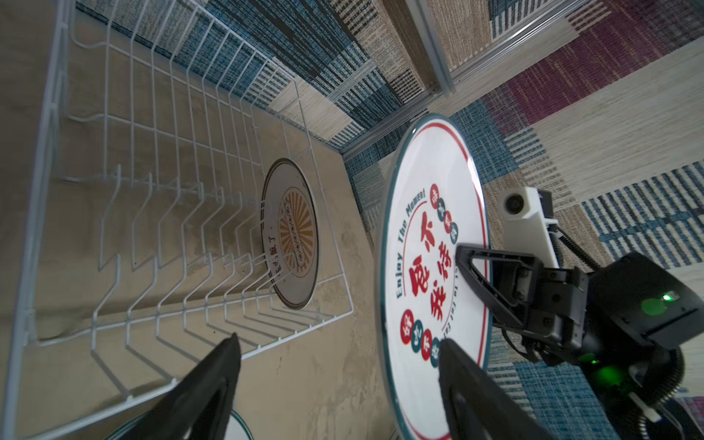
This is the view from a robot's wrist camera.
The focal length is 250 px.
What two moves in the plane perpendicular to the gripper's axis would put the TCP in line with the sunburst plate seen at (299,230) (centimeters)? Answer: left by 5.2 centimeters, down by 9.3 centimeters
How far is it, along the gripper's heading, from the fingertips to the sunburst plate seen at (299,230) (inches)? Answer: approx. 9.7 inches
